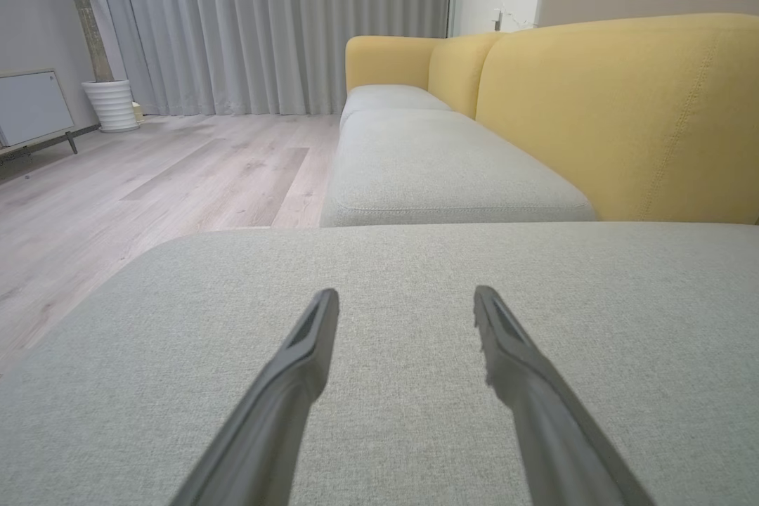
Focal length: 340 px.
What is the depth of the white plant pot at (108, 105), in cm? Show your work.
Real span: about 28.0 cm
Endpoints: (94, 109), (131, 100)
Span in pixels = sqrt((131 - 94)^2 + (109 - 100)^2) = 38 px
Depth = focal length * real span / span in pixels = 340 * 28.0 / 38 = 250.5 cm
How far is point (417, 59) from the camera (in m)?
2.553
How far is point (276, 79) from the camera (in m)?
3.338
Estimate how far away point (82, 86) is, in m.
2.503
